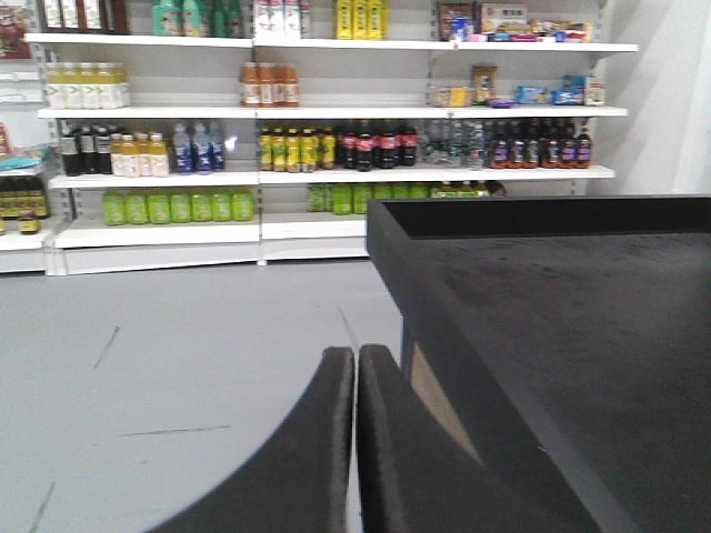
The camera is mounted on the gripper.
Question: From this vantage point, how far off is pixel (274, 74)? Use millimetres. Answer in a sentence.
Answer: The distance between the lens and pixel (274, 74) is 2556 mm.

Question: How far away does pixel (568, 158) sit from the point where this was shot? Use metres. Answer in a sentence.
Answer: Along the camera's viewing axis, pixel (568, 158) is 2.771 m out.

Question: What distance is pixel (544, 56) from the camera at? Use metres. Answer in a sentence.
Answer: Relative to the camera, pixel (544, 56) sits at a depth of 2.879 m.

